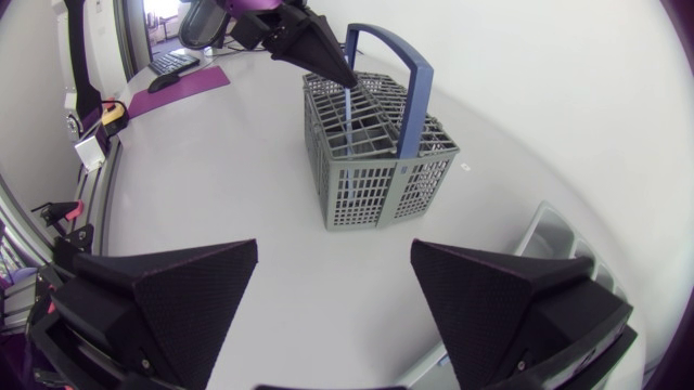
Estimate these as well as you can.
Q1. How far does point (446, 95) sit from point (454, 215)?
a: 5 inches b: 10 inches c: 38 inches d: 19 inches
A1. d

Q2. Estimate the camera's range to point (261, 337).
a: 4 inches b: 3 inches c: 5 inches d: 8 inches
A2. d

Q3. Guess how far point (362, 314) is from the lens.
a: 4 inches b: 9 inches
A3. b

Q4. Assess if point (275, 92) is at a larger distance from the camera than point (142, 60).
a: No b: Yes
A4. a

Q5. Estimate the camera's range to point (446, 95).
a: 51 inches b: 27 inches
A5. b

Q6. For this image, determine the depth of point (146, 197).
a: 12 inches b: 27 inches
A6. a

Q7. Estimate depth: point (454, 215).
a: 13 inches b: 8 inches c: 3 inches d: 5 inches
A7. a

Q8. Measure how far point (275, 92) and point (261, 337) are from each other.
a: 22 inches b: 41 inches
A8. a

